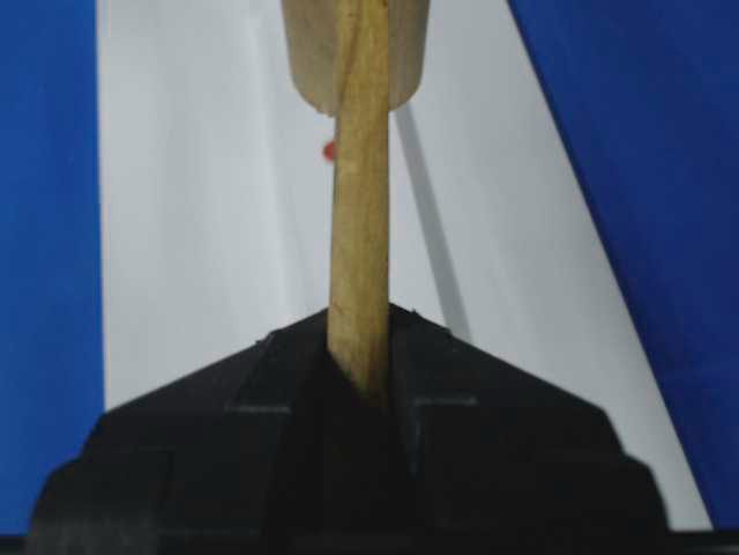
viewer distance to the point at [200, 449]: 7.4cm
the point at [281, 146] depth from viewpoint: 35.0cm
the point at [300, 359] camera distance: 10.6cm
depth of the point at [373, 189]: 12.8cm
